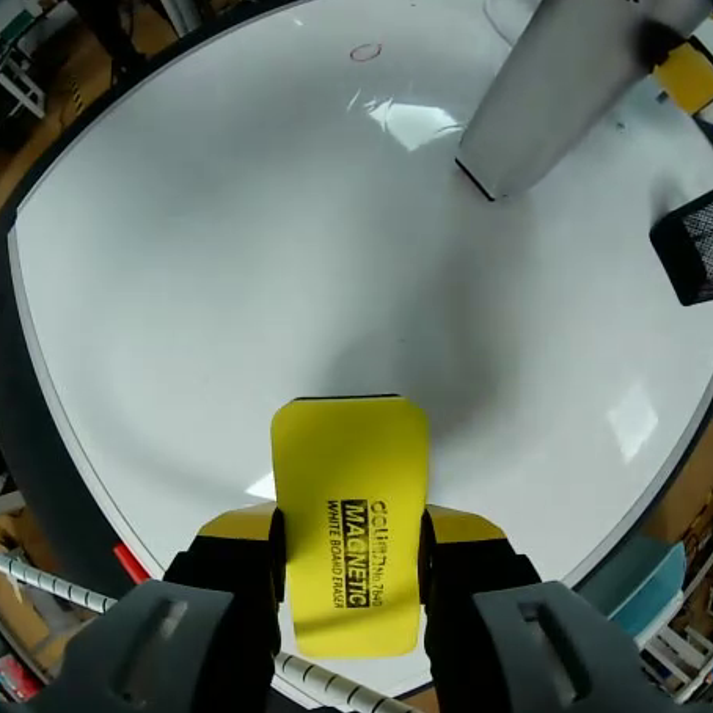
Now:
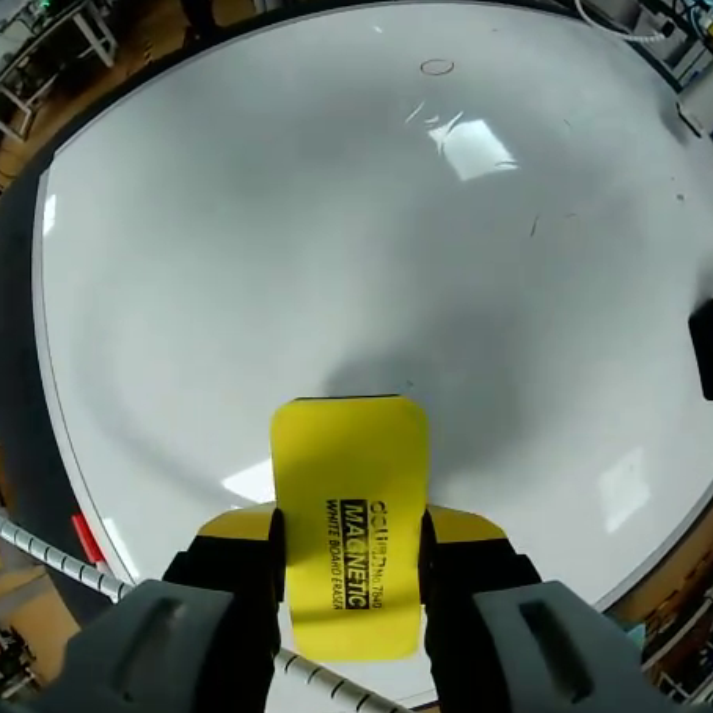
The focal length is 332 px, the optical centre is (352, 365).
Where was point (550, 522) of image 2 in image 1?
[562, 460]
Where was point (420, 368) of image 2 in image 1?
[405, 337]
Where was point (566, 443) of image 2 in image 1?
[561, 382]
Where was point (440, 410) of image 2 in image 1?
[432, 373]
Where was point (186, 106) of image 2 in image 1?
[133, 137]
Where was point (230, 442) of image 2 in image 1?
[240, 444]
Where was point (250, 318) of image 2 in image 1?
[236, 323]
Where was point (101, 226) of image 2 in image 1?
[76, 269]
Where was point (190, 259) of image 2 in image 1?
[168, 281]
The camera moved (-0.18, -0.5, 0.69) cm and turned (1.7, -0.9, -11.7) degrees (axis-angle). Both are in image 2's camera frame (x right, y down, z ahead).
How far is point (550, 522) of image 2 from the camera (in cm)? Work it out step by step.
Same point in image 1: (562, 460)
Lens distortion: too large to triangulate
Depth ≈ 14.9 cm
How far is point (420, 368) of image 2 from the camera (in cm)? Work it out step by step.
Same point in image 1: (405, 337)
Lens distortion: small
Corrected for the turn = (405, 337) rotated by (-1.7, 0.9, 11.7) degrees = (414, 359)
Parallax in y = 359 - 368 = -9 px, too small to triangulate
Depth ≈ 15.9 cm
